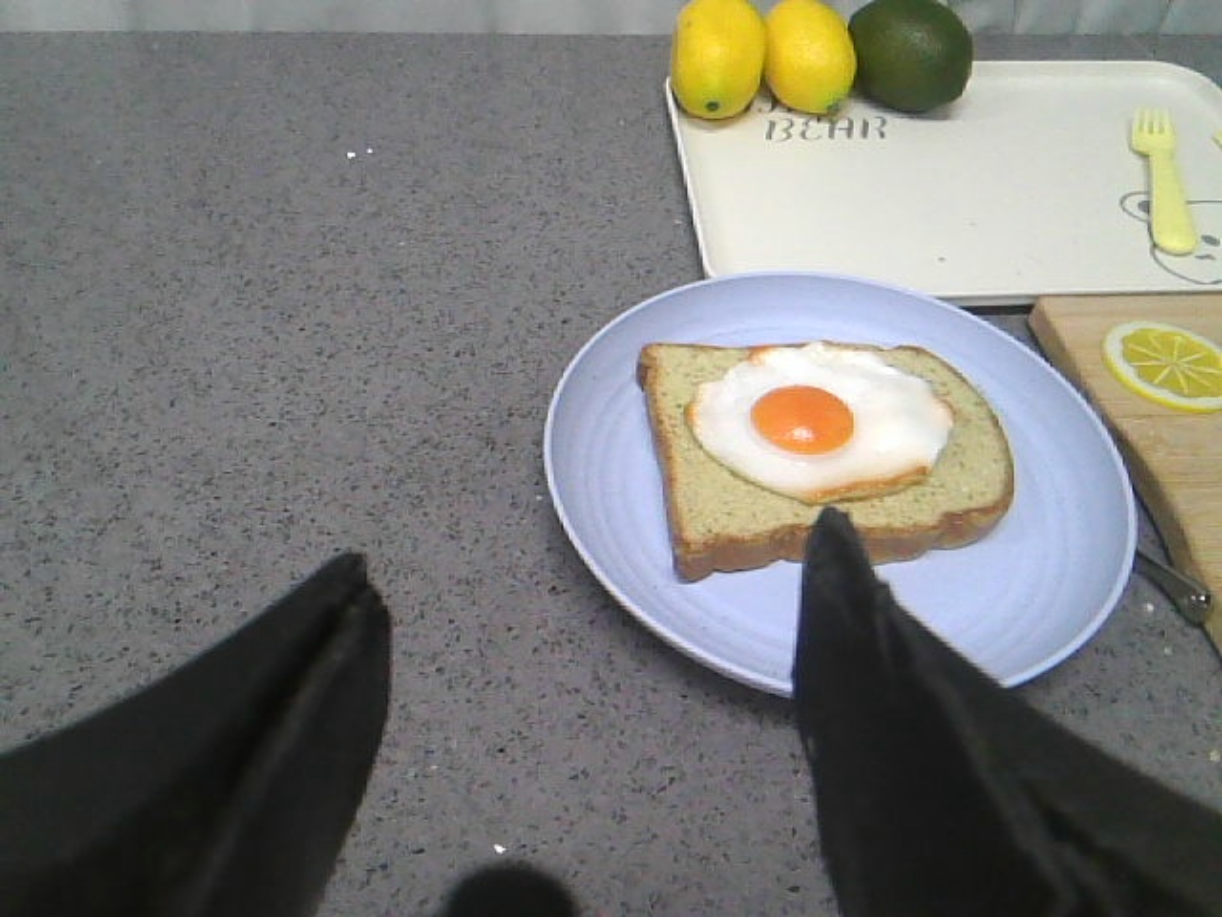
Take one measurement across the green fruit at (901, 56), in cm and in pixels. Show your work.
Physical span ≈ 7.0 cm
Endpoints: (858, 56), (972, 56)
Apparent span = 972 - 858 = 114 px
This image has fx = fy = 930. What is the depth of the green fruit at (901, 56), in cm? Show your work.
Depth = focal length · physical span / apparent span = 930 · 7.0 / 114 = 57.1 cm
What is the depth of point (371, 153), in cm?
58.6
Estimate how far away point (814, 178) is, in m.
0.569
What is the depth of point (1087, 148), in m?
0.599
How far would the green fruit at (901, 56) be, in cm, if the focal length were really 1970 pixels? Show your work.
Depth = focal length · physical span / apparent span = 1970 · 7.0 / 114 = 121.0 cm
